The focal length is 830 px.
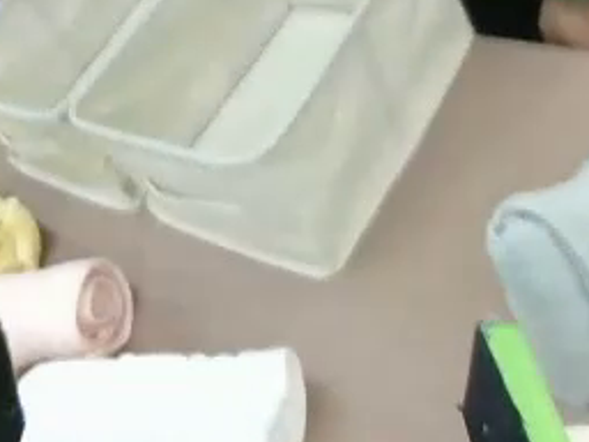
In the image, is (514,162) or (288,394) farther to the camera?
(514,162)

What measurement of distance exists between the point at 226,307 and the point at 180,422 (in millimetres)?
145

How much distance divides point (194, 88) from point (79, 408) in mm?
330

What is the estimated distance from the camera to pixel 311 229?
1.988 feet

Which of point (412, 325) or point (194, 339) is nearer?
point (412, 325)

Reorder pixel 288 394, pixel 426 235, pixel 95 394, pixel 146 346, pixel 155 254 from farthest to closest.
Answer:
1. pixel 155 254
2. pixel 146 346
3. pixel 426 235
4. pixel 95 394
5. pixel 288 394

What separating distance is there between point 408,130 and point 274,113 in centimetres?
15.0

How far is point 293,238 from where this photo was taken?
0.620 metres

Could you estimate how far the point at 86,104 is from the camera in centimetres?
67.5

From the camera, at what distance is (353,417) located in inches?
22.61

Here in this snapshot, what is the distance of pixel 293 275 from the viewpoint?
2.174 ft

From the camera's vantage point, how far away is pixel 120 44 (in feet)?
2.270

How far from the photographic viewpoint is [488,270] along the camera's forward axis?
1.959ft

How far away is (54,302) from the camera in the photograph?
64.3 cm

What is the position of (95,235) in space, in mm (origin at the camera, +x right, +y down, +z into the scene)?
(-187, 16, 776)

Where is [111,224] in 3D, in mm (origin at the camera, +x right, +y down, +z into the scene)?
(-171, 5, 774)

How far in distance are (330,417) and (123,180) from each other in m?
0.302

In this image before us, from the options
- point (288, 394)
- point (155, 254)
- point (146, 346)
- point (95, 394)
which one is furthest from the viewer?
point (155, 254)

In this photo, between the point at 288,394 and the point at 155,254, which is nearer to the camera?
the point at 288,394

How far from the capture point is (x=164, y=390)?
1.822ft

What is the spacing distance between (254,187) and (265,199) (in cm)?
1.4

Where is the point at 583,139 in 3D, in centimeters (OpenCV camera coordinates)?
(22.6, -5.9, 62.5)

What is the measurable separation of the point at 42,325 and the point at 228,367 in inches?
7.17
